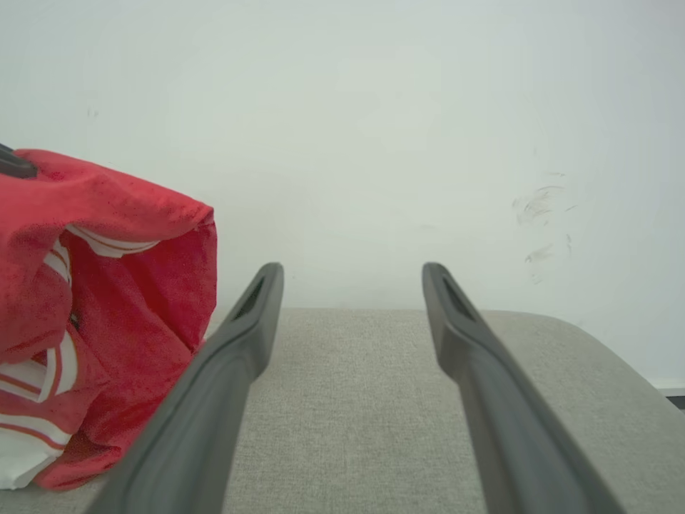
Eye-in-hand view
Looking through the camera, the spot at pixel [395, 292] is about 65.8 centimeters away.
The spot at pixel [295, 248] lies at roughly 62.9 centimeters from the camera.
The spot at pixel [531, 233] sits 61.1 centimeters from the camera.
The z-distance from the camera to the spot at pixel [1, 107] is 54.7 centimeters.
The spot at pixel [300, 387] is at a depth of 32.2 centimeters.
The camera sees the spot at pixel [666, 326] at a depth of 68.0 centimeters.
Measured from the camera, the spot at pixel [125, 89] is 53.6 centimeters away.
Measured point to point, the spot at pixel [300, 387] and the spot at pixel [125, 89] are 53.2 centimeters apart.
